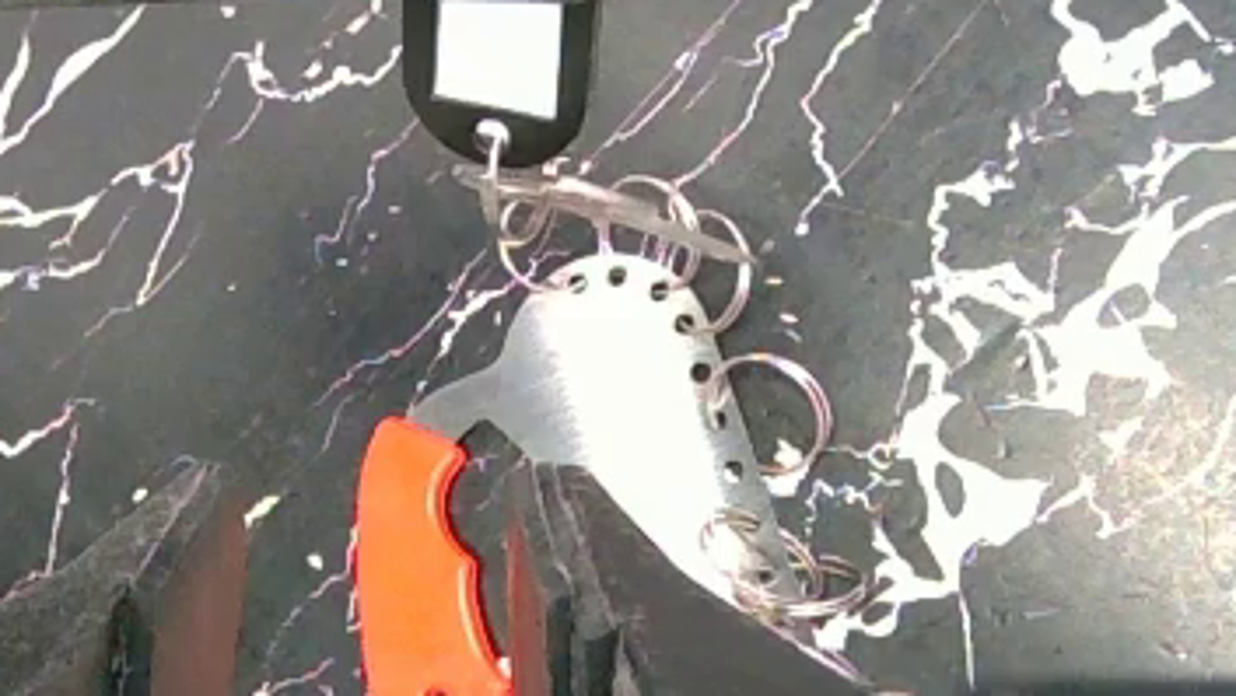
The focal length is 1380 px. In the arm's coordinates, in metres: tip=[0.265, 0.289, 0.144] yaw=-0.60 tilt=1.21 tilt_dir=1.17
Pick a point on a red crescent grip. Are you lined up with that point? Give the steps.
Red crescent grip: at (425, 641)
Going straight down, the gripper lands at: (700, 585)
Gap right in the picture: about -0.056 m
Gap up in the picture: about -0.009 m
Picture right, in the arm's axes = (cos(yaw), sin(yaw)) = (cos(-0.60), sin(-0.60)) = (0.825, -0.565)
Picture up, in the arm's axes = (-sin(yaw), cos(yaw)) = (0.565, 0.825)
Move = gap right * picture right + gap up * picture up = -0.056 * (0.825, -0.565) + (-0.009) * (0.565, 0.825) = (-0.051, 0.024) m
Goal = tip + move = (0.265, 0.289) + (-0.051, 0.024) = (0.214, 0.313) m
Distance to move = sqrt((-0.051)^2 + 0.024^2) = 0.056 m
Lined up (within 0.02 m)? 0.056 >= 0.02, so no
